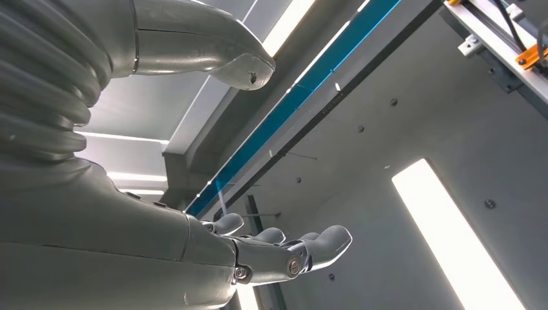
Depth of the spot at pixel (x=134, y=172) from the viewer? (in m)
2.07 metres
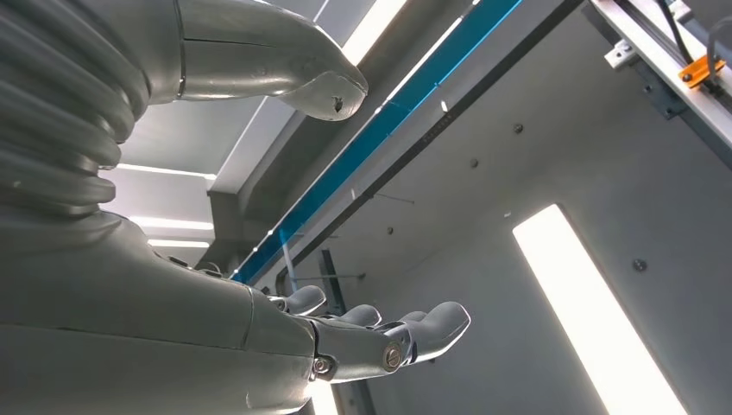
Depth of the spot at pixel (x=524, y=83) from the viewer? (in m)
1.72 metres
